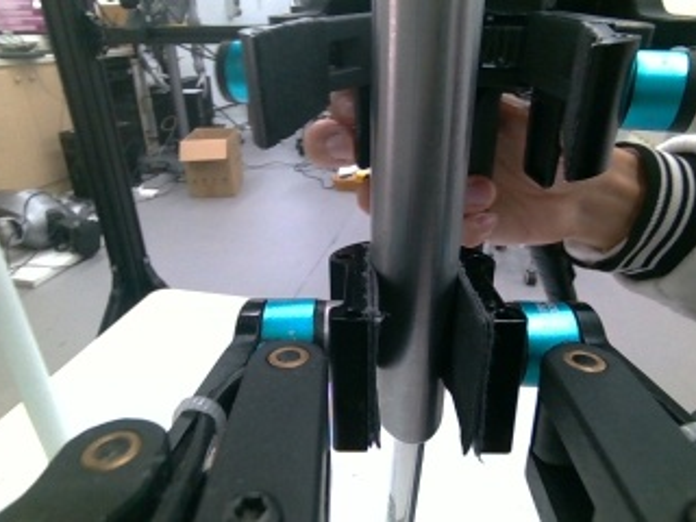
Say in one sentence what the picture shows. Black gripper jaws with bright blue fittings surround a smooth grey metal cylinder while a person's hand reaches in from behind it.
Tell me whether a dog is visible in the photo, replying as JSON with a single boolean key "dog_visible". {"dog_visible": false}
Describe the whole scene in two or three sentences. A shiny grey cylinder stands upright in the middle of the view, between black gripper parts with blue metallic fittings. A hand with a black-and-white striped cuff is behind it, above a white surface. In the background is a cluttered room with a grey floor, an open cardboard box and various pieces of equipment.
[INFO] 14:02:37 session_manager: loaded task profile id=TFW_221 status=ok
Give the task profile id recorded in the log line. The task profile id is TFW_221.
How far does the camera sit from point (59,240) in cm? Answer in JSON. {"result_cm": 222.7}
